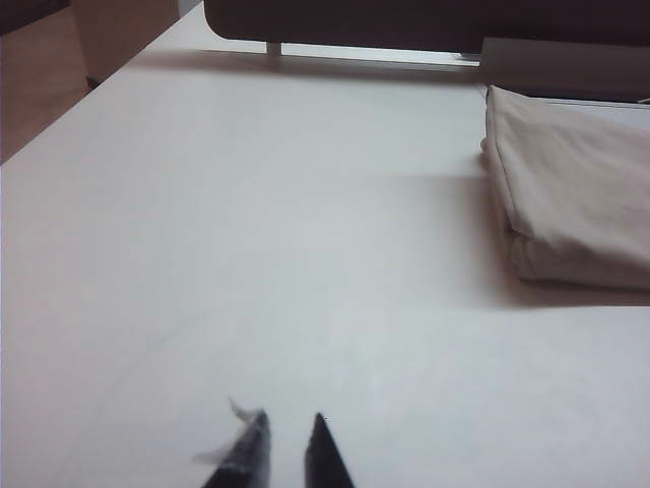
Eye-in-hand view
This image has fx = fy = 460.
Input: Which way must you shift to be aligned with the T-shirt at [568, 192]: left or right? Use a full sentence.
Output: Measured against the claw, the T-shirt at [568, 192] lies right.
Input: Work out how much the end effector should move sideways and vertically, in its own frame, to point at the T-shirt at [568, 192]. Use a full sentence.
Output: The alignment correction needed for the T-shirt at [568, 192] in gripper coordinates is 180 mm right and 53 mm down.
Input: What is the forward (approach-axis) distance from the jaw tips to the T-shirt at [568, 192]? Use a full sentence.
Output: To be level with the T-shirt at [568, 192], the gripper must still advance 255 mm.
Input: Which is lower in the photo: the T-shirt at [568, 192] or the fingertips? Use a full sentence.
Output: The fingertips are lower in the photo.
